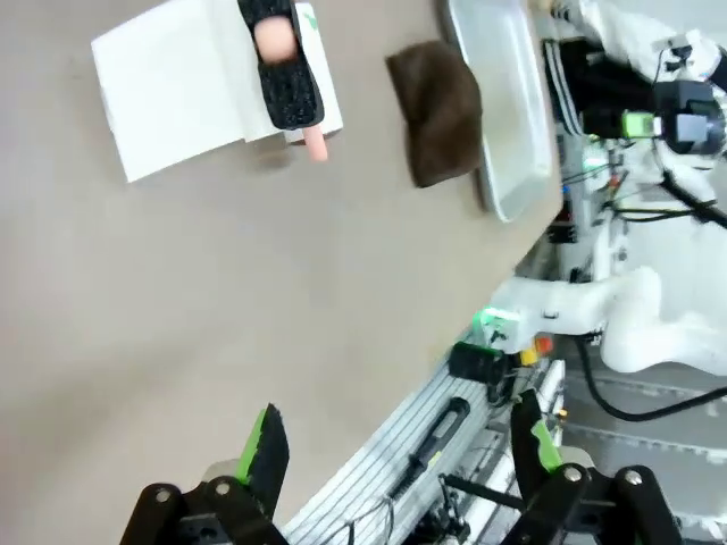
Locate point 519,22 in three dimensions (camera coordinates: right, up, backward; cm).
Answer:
(29.1, 47.7, -62.4)

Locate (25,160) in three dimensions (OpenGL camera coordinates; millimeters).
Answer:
(-201, 70, -179)

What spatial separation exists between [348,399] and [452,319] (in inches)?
8.15

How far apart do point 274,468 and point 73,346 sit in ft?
0.610

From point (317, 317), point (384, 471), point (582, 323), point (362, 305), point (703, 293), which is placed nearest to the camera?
point (317, 317)

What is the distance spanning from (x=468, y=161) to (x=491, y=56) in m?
0.261

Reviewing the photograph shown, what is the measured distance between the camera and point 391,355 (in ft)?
1.486

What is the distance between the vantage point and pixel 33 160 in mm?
183

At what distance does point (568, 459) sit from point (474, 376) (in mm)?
766

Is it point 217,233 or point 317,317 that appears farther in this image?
point 317,317

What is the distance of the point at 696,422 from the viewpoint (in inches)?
94.66

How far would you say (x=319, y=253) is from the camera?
1.188 ft

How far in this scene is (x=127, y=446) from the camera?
240 mm

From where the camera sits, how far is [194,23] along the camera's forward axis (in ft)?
0.635

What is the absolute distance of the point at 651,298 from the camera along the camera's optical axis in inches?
28.83

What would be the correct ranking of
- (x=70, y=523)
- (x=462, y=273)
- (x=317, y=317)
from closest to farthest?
1. (x=70, y=523)
2. (x=317, y=317)
3. (x=462, y=273)

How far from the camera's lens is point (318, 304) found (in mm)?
366

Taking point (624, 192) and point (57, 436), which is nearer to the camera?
point (57, 436)

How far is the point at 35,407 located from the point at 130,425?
70 millimetres

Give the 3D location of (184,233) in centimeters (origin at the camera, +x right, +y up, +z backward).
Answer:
(-12.4, 3.2, -26.8)

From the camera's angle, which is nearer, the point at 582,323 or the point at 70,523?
the point at 70,523

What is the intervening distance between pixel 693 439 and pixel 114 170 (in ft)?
12.109

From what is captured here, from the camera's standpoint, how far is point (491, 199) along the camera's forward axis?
0.553m
